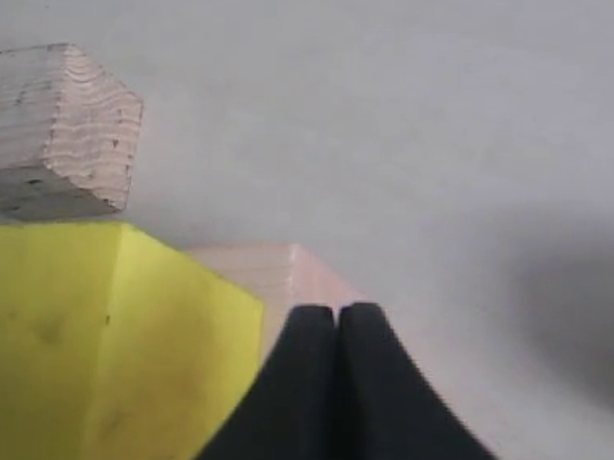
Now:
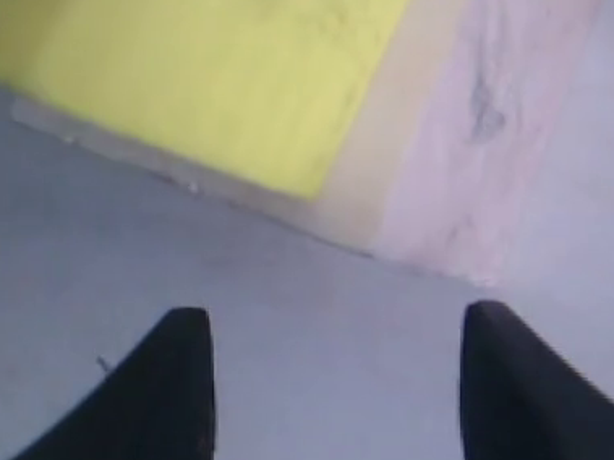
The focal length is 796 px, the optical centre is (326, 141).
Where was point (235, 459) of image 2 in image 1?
out of view
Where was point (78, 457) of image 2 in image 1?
on the gripper
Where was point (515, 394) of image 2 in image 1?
on the gripper
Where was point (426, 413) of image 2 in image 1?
out of view
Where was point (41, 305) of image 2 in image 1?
out of view
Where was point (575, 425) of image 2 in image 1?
on the gripper
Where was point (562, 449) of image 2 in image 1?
on the gripper
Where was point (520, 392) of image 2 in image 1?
on the gripper
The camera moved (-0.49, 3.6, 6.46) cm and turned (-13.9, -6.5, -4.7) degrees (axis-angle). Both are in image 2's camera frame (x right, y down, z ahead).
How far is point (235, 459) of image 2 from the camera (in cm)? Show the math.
Match in image 1: out of view, so can't triangulate
Depth ~ 20.4 cm
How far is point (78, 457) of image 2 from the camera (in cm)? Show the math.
Match in image 1: it moves with the camera, so can't triangulate
Depth ~ 7.8 cm
